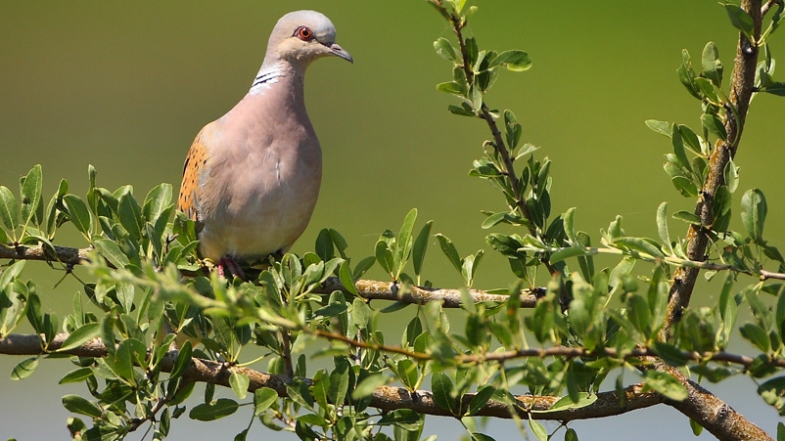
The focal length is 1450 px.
Input: Looking at the picture, what's the actual width of the bird perched on branch near <261, 154>, in meters? A rough figure will do. Number only.
Output: 0.10
Input: Estimate the physical length of the green leaf near <403, 243> from the picture. Use meters. A rough figure will do. Number only.
Output: 0.04
Input: Checking: how far is the green leaf near <403, 243> from my camera right now, in meters? A rough figure will do. Number only.
Output: 0.90
Input: What's the z-distance of the vertical branch near <491, 124> from the camera, in meters? A rough figure will do. Number only.
Output: 0.82
Input: How much is the distance from the vertical branch near <491, 124> to the green leaf near <403, 243>, in meters? A rough figure will do. Number only.
Output: 0.12
